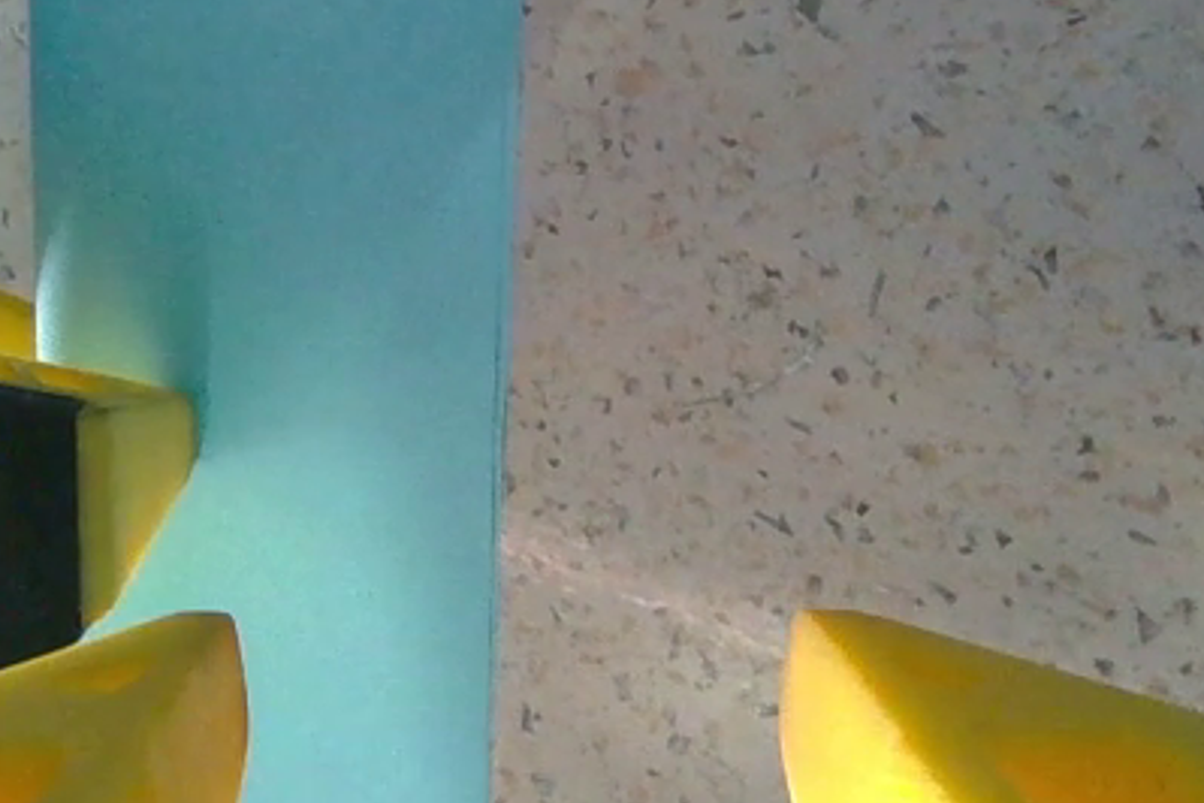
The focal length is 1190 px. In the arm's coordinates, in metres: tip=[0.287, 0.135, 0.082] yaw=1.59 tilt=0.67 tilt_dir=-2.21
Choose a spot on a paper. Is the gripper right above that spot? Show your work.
Paper: pixel (294, 194)
Going straight down, the gripper lands at: (809, 461)
Gap right in the image ~ -0.085 m
Gap up in the image ~ 0.035 m
Image right, in the arm's axes = (cos(yaw), sin(yaw)) = (cos(1.59), sin(1.59)) = (-0.019, 1.000)
Image up, in the arm's axes = (-sin(yaw), cos(yaw)) = (-1.000, -0.019)
Move = gap right * image right + gap up * image up = -0.085 * (-0.019, 1.000) + 0.035 * (-1.000, -0.019) = (-0.033, -0.086) m
Target = tip + move = (0.287, 0.135) + (-0.033, -0.086) = (0.254, 0.049) m
Distance to move = sqrt((-0.033)**2 + (-0.086)**2) = 0.092 m
Lined up (within 0.02 m)? 0.092 >= 0.02, so no
